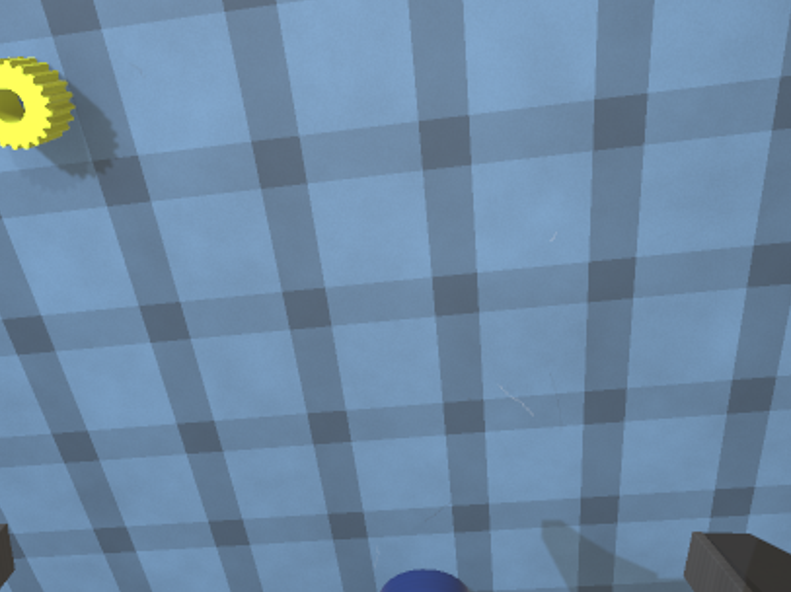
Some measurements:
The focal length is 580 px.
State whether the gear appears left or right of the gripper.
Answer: Left
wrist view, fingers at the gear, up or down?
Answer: Up
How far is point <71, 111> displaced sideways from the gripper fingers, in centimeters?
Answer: 10.1 centimeters to the left
